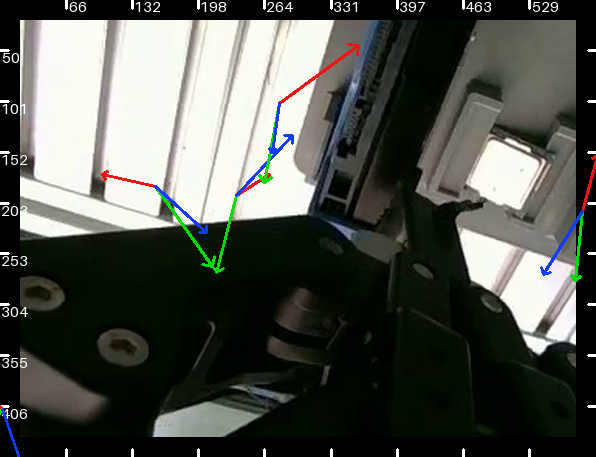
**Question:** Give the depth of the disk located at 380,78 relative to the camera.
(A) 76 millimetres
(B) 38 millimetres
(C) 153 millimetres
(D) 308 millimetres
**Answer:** C

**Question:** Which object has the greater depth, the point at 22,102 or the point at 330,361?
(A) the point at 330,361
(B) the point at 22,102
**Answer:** B

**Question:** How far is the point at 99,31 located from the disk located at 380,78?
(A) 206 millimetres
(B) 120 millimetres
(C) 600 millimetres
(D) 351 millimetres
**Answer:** A

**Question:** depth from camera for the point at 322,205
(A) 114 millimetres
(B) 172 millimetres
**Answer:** B

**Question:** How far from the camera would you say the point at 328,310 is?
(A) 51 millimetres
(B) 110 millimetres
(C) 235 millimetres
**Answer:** B

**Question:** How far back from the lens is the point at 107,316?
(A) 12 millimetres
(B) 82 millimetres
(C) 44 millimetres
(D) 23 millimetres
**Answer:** B

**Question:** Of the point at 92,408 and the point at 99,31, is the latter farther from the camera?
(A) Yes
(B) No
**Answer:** A

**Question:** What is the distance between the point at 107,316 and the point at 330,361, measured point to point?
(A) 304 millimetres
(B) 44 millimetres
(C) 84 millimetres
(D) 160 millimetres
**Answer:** B

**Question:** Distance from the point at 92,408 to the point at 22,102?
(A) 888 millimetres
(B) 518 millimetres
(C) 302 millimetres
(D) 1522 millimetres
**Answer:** C

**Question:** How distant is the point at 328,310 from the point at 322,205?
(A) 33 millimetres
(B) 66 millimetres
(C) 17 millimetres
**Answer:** B

